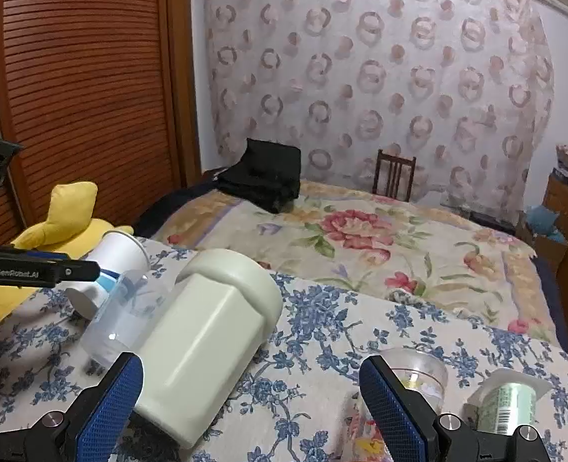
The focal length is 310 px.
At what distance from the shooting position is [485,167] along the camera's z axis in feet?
5.264

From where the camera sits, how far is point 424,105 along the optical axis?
1.628 meters

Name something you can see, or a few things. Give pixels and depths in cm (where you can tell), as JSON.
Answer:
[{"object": "paper cup", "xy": [114, 261], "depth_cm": 27.7}, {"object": "printed glass", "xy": [375, 447]}, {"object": "cream mug", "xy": [209, 347], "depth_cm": 17.5}, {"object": "clear plastic cup", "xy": [119, 321]}, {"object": "small green-labelled container", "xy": [505, 402]}]

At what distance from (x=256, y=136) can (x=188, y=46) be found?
30.92 inches

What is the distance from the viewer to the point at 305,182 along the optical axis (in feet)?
4.632

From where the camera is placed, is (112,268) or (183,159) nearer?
(112,268)

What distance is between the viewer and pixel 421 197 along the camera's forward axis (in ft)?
6.168

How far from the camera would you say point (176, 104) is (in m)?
1.140

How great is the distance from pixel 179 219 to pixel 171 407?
2.817 feet

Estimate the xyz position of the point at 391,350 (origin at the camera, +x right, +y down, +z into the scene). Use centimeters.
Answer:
(7.5, 7.8, 18.9)

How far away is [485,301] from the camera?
720 millimetres

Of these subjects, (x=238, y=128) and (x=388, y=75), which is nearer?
(x=388, y=75)

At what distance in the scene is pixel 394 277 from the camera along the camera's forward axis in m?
0.814

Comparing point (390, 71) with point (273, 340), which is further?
point (390, 71)

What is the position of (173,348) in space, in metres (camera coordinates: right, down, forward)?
(-0.065, 0.069, 0.166)

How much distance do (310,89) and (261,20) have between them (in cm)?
58.6

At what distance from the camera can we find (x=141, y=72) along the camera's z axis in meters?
0.937

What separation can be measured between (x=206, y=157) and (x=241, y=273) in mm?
2117
